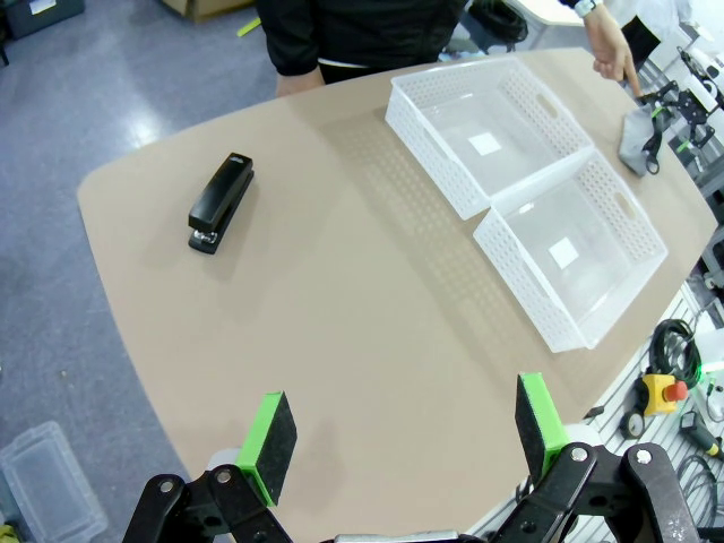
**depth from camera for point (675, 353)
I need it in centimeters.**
72.1 cm

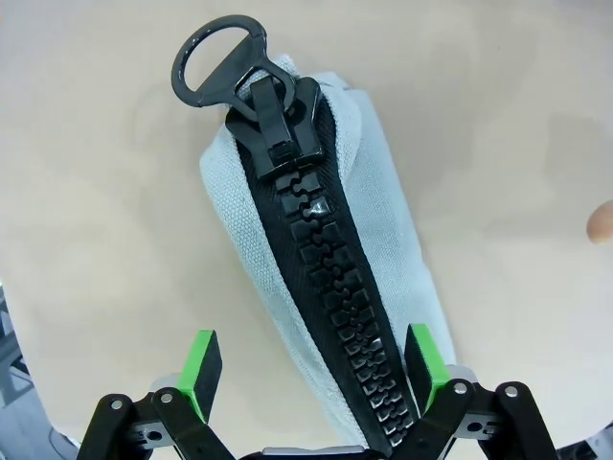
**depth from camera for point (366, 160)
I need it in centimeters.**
17.6 cm

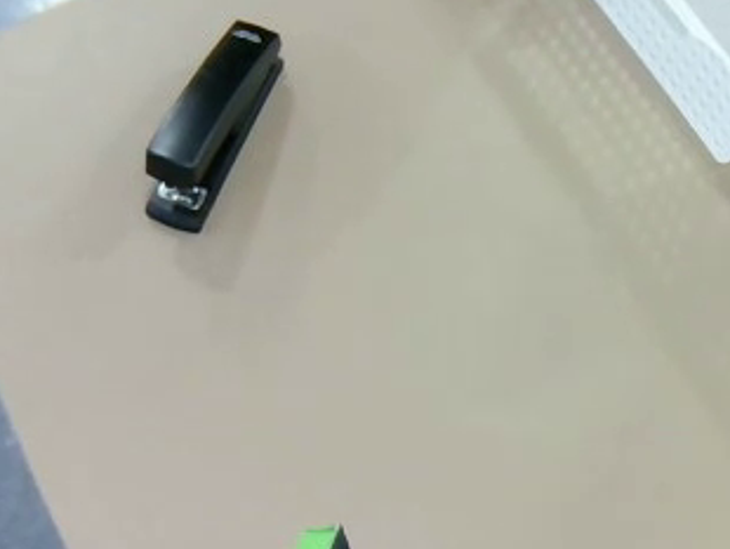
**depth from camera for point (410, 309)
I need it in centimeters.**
45.2 cm

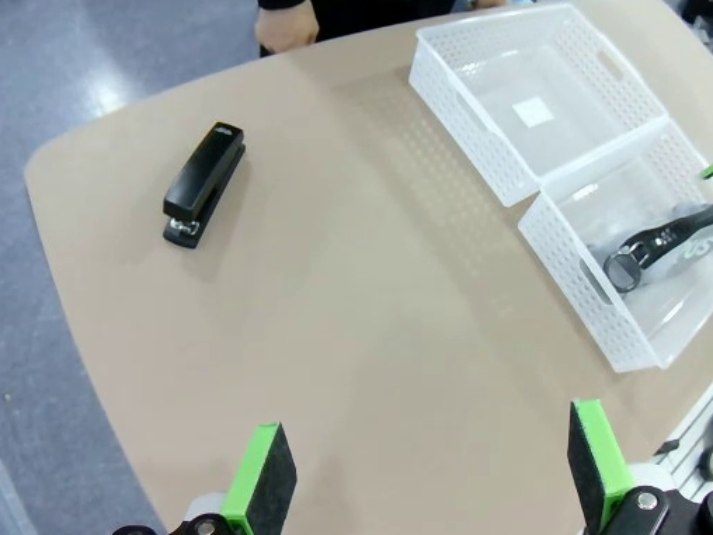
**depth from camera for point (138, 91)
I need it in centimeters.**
159.2 cm

